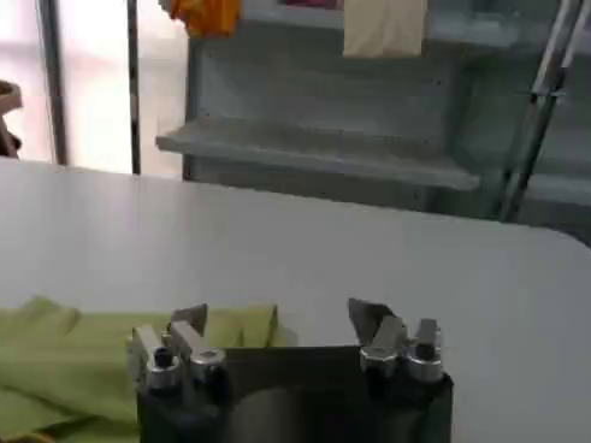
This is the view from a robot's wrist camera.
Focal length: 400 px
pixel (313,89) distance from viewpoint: 140 centimetres
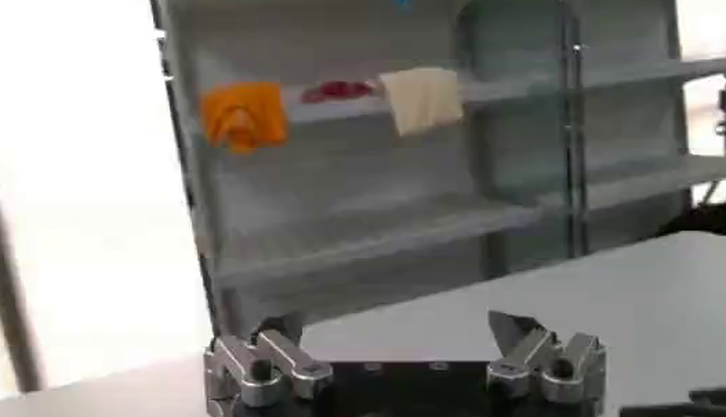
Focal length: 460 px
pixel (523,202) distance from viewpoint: 140 centimetres
